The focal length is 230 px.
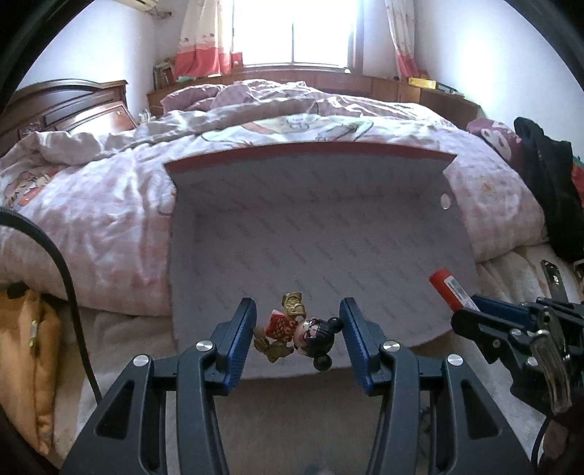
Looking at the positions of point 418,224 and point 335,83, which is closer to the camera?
point 418,224

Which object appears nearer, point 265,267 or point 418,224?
point 265,267

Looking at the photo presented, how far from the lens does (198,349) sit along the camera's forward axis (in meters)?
0.074

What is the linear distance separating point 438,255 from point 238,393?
25.9 cm

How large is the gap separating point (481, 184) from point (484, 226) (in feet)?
0.308

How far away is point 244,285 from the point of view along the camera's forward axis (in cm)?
20.6

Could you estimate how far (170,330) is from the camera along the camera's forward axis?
0.661ft

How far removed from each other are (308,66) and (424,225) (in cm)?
260.9

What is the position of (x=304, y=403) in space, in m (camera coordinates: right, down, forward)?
(0.007, 0.133, 0.155)

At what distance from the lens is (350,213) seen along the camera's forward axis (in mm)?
241

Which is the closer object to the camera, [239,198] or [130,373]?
[130,373]

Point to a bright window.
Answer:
[292,29]

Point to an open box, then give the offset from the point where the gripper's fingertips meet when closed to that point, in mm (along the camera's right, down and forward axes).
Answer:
[310, 219], offset (15, -62, 104)

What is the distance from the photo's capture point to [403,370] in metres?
0.062

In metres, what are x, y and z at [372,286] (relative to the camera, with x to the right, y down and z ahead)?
(0.076, 0.041, 0.213)

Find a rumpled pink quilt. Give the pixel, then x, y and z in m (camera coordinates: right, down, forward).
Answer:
(109, 205), at (-0.255, -0.054, 0.221)

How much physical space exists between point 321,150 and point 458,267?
19.0cm

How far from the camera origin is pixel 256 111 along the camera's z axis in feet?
1.346

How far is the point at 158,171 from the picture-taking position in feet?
0.905

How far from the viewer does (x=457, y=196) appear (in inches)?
10.00
